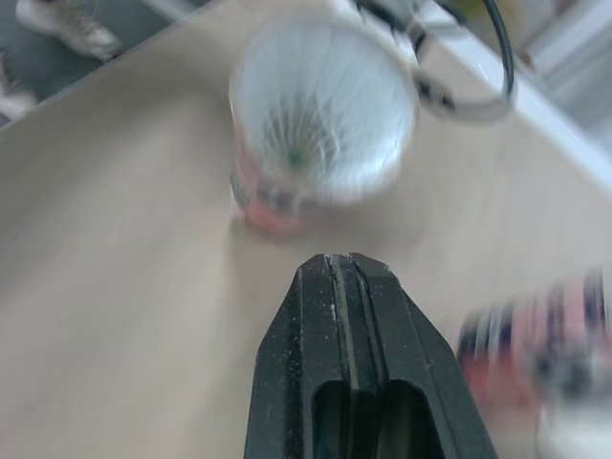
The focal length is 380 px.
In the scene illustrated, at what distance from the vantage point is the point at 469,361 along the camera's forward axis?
244 millimetres

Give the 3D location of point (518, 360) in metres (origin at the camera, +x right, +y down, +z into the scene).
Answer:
(0.121, 0.075, 0.213)

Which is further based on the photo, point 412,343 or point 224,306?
point 224,306

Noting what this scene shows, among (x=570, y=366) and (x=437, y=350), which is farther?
(x=570, y=366)

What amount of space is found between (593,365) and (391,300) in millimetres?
174

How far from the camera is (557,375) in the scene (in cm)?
19.4

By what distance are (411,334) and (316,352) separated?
0.017 m

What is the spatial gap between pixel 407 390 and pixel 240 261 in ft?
0.685

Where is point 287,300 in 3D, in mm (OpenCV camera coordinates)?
(-4, 15, 78)

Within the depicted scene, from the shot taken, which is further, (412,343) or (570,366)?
(570,366)

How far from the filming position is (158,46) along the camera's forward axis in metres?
0.298

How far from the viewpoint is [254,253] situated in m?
0.265

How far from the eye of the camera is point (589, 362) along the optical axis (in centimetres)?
18.3

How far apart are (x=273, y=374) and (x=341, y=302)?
0.060 ft

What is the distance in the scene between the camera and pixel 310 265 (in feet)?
0.270

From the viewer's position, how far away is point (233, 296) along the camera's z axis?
245mm

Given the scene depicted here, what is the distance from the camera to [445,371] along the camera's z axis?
0.061 meters

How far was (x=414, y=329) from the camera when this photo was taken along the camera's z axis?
65mm

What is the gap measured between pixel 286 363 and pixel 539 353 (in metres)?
0.198

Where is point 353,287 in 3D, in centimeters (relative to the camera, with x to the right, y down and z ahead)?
(0.9, 1.1, 7.4)
